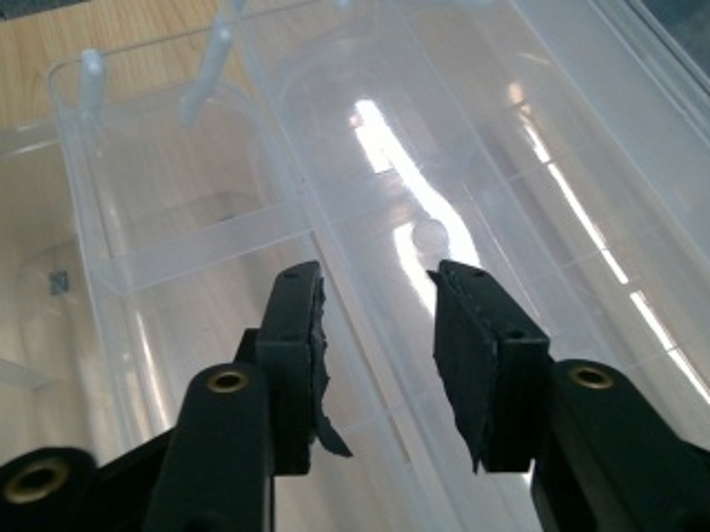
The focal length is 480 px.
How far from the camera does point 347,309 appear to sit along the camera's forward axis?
12.65 inches

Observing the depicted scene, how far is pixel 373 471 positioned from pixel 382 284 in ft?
0.386

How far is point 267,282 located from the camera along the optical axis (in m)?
0.325

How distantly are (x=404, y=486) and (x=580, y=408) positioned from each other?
0.246 m

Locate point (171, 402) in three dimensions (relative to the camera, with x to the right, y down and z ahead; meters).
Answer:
(-0.112, 0.083, 0.290)

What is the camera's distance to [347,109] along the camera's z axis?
0.388 metres

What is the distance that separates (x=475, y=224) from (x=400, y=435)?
0.158 meters

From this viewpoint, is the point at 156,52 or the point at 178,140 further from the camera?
the point at 156,52

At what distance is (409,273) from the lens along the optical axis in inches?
13.18

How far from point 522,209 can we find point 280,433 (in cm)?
32.4

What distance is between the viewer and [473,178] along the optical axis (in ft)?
1.212

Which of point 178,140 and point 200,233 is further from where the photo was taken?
point 178,140

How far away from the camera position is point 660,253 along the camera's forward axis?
13.95 inches

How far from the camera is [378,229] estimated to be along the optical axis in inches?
13.65

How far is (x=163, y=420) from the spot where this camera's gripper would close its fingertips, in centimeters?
22.8

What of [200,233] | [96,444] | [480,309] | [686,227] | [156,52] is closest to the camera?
[480,309]

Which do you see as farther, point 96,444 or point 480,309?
point 96,444

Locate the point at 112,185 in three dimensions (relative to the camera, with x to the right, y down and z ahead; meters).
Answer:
(-0.178, -0.059, 0.345)

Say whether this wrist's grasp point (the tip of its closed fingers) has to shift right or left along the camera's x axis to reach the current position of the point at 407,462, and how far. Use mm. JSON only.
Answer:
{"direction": "right", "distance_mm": 26}

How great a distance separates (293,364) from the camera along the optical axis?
0.074 metres

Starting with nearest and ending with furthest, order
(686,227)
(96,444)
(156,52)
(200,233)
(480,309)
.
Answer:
(480,309)
(96,444)
(200,233)
(686,227)
(156,52)

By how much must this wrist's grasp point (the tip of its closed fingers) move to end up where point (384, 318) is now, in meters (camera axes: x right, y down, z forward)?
(0.015, 0.028, 0.208)

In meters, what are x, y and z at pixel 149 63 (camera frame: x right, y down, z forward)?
(-0.172, -0.170, 0.396)

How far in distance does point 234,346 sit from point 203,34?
279 millimetres

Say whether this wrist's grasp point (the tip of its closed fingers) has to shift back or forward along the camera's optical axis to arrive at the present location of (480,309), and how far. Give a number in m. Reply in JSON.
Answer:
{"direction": "back", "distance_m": 0.032}

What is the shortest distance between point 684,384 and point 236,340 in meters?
0.291

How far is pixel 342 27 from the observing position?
425 mm
